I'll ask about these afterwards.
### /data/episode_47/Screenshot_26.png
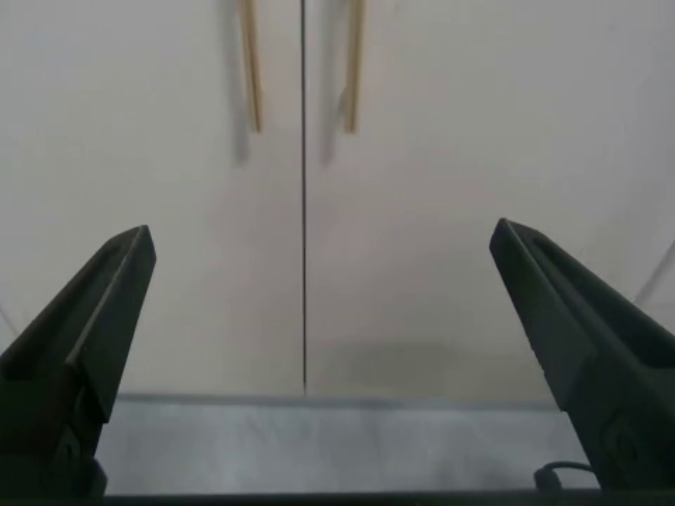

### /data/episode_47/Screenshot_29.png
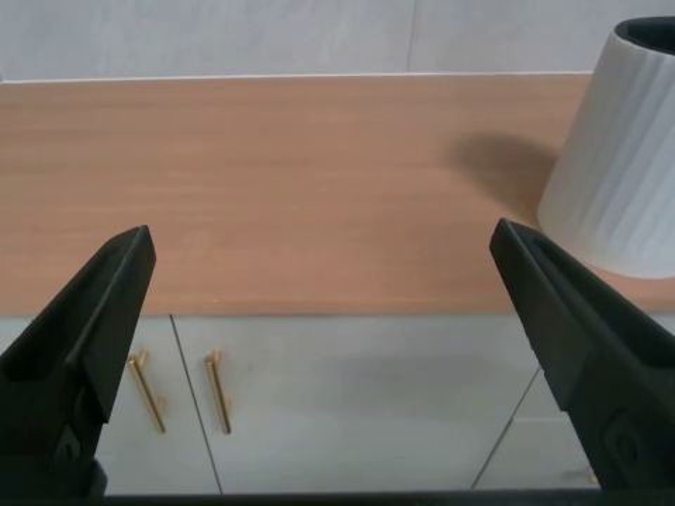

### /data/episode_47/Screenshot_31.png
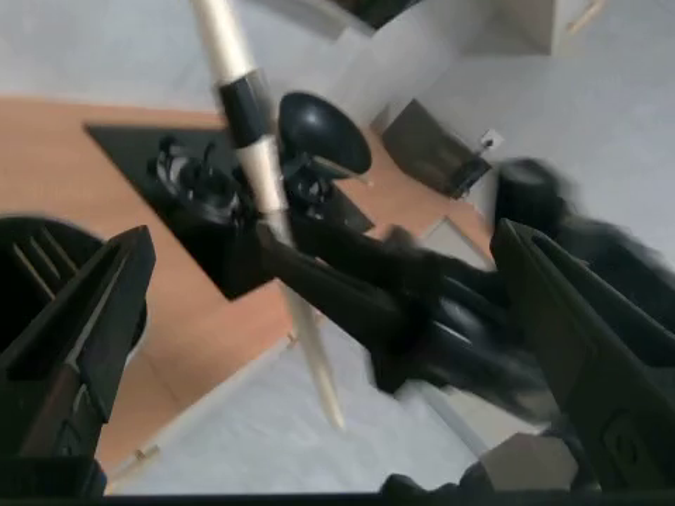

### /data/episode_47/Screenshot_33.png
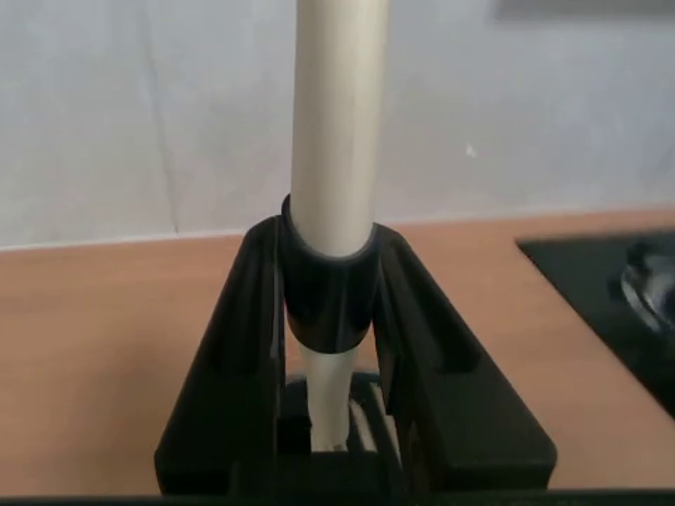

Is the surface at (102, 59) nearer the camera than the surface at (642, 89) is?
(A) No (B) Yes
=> (B)
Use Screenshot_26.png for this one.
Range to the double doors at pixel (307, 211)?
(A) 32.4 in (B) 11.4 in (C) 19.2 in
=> (C)
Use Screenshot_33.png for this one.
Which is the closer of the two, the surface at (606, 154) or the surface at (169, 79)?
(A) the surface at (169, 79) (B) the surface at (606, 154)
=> (A)
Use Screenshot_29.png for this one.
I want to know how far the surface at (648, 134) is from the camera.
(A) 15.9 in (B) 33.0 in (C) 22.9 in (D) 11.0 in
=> (A)
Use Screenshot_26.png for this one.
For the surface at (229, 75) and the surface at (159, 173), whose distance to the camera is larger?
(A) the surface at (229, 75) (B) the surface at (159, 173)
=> (B)
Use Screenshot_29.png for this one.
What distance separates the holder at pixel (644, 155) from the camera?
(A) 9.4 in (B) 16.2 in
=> (B)
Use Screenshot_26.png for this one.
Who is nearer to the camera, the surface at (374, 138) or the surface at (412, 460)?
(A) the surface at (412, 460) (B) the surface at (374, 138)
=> (B)
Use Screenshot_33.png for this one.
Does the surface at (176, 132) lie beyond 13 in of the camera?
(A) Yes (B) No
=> (A)
